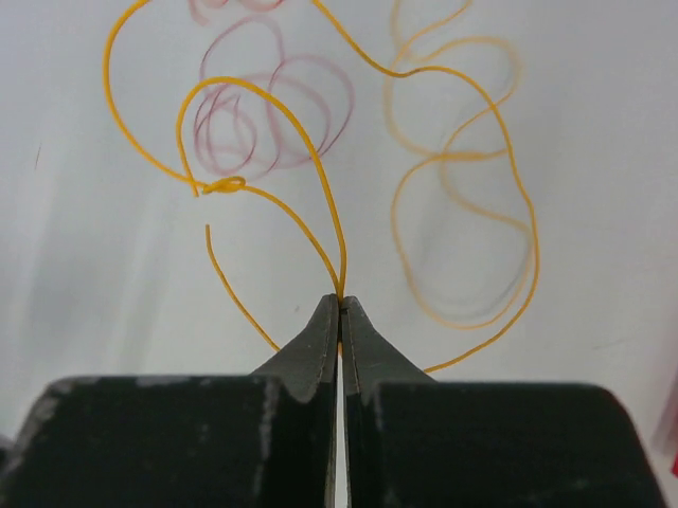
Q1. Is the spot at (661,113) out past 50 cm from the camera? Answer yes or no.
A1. No

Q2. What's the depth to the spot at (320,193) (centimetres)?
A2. 39.6 cm

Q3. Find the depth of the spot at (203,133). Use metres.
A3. 0.418 m

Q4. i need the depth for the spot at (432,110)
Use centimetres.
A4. 37.9 cm

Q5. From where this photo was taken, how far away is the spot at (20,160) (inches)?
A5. 18.0 in

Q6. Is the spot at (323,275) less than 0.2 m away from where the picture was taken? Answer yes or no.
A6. No

